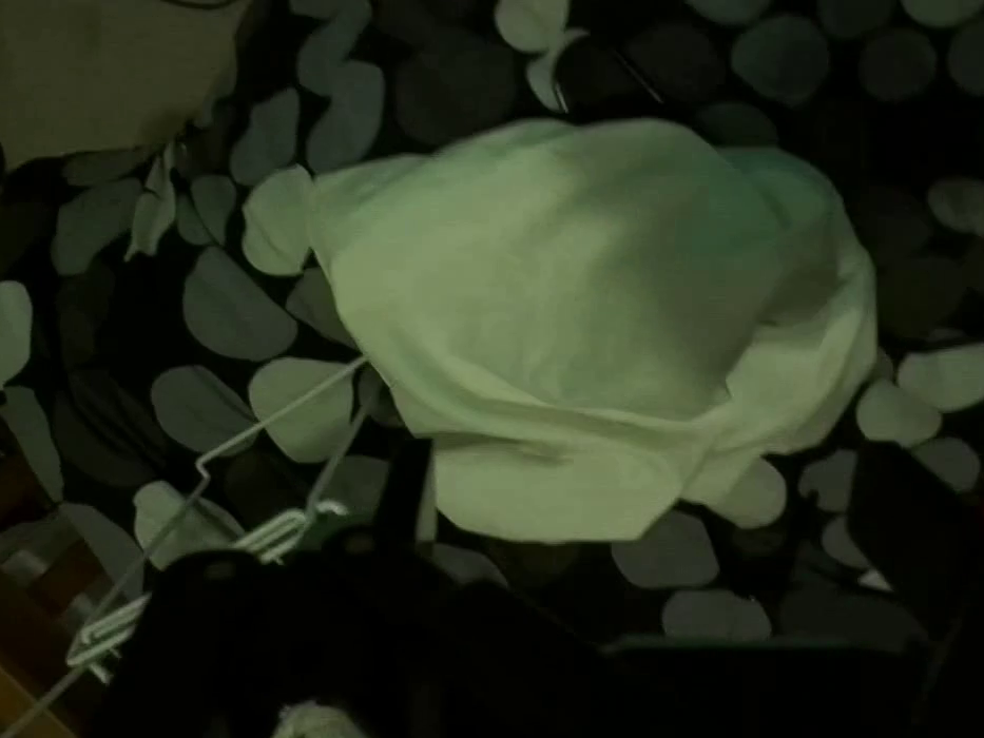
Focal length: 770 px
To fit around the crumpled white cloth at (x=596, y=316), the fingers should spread 28.6 cm.
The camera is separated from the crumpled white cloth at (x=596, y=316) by 40.6 cm.
